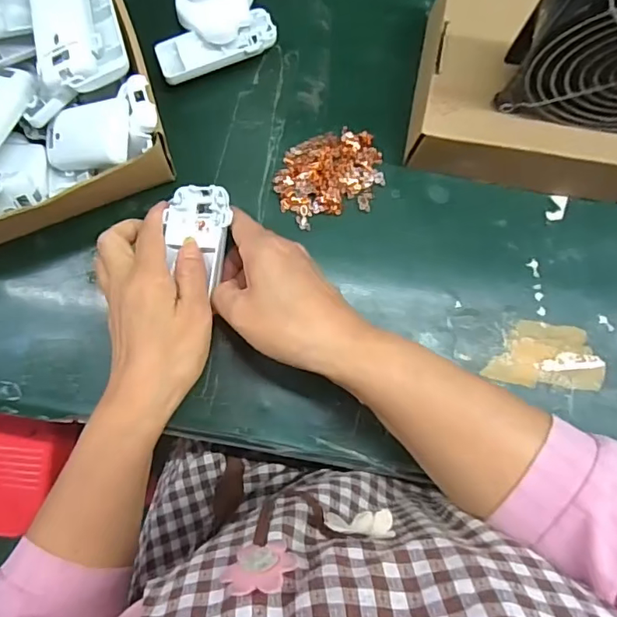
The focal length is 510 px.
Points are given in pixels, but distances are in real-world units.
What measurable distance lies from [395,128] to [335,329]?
20.4 cm

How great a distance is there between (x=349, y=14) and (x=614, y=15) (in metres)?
0.212

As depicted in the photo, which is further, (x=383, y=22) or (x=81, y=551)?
(x=383, y=22)

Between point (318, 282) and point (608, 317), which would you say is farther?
point (608, 317)

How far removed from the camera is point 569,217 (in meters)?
0.430

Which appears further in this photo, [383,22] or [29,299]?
[383,22]

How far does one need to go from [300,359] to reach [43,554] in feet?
0.688

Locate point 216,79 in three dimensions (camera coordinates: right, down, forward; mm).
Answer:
(-79, -187, 419)

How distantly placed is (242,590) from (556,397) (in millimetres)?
274

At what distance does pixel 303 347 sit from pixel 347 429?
111 mm

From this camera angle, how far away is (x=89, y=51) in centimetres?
33.2

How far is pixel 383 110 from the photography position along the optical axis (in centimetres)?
42.9

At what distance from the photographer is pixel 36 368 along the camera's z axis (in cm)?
37.1

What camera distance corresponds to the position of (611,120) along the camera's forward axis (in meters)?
0.372

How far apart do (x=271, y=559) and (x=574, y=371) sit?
0.878ft

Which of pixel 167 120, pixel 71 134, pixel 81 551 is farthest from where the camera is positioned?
pixel 167 120

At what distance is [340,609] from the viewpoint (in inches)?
9.31

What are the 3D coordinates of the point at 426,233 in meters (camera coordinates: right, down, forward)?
(0.085, -0.057, 0.417)

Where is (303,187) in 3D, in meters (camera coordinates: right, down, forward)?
(-0.008, -0.094, 0.408)

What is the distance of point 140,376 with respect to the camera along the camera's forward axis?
30.2 centimetres

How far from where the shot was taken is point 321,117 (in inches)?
16.71

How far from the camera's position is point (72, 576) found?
29.6 centimetres

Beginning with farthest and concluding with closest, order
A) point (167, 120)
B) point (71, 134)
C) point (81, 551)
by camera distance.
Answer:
1. point (167, 120)
2. point (71, 134)
3. point (81, 551)
